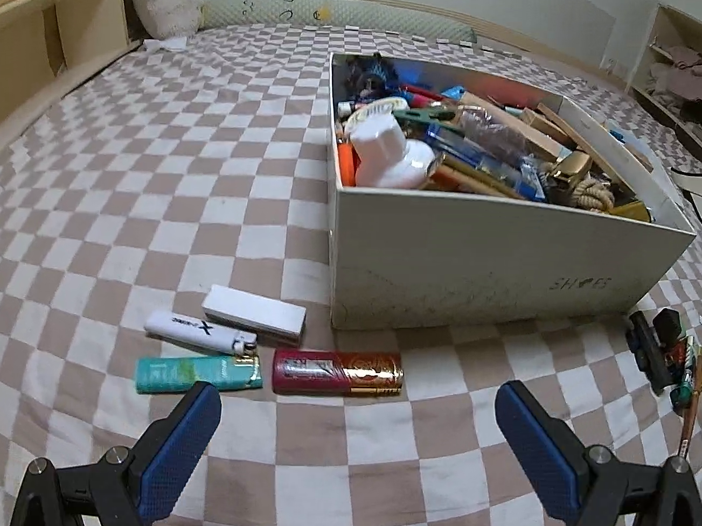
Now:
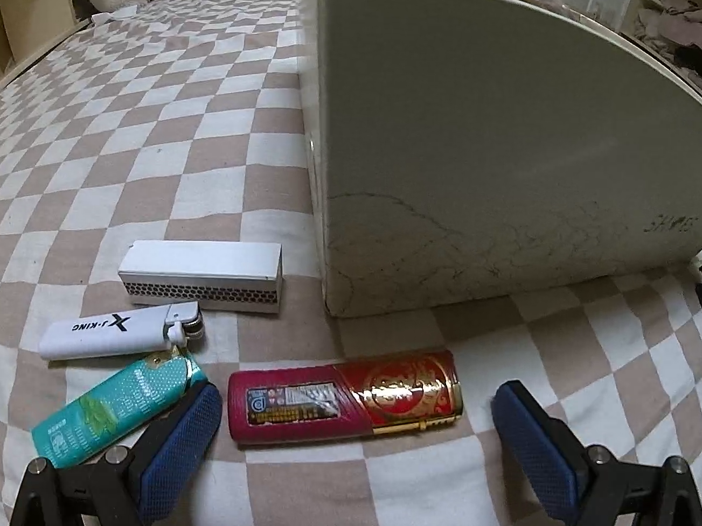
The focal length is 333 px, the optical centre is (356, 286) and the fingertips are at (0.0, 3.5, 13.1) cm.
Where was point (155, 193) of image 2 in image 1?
[223, 236]
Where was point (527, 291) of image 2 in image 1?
[460, 325]
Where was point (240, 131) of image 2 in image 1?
[282, 196]
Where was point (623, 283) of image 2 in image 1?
[544, 325]
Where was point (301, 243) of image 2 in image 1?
[320, 282]
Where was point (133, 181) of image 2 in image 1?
[205, 223]
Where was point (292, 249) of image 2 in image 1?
[314, 285]
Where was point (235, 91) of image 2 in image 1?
[278, 157]
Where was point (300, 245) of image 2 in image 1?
[319, 283]
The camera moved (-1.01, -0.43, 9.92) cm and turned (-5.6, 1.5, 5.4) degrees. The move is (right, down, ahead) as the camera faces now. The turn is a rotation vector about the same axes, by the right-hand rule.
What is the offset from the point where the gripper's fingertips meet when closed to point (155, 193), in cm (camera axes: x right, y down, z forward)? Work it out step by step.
In image 1: (223, 236)
Lens distortion: too large to triangulate
Depth by eye ≈ 16.2 cm
Right of the camera ≈ -11.6 cm
Down from the camera ≈ -5.4 cm
Offset = (right, down, depth) − fingertips = (-11.6, -5.4, 16.2) − (0.0, 3.5, 13.1) = (-11.6, -8.9, 3.1) cm
Would closing now pinch that exact spot? no
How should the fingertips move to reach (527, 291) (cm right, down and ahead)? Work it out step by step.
In image 1: (460, 325)
Lens distortion: too large to triangulate
Depth by eye ≈ 14.4 cm
Right of the camera ≈ 8.2 cm
Down from the camera ≈ 0.3 cm
Offset = (right, down, depth) − fingertips = (8.2, 0.3, 14.4) − (0.0, 3.5, 13.1) = (8.2, -3.2, 1.3) cm
Would closing now pinch that exact spot? no
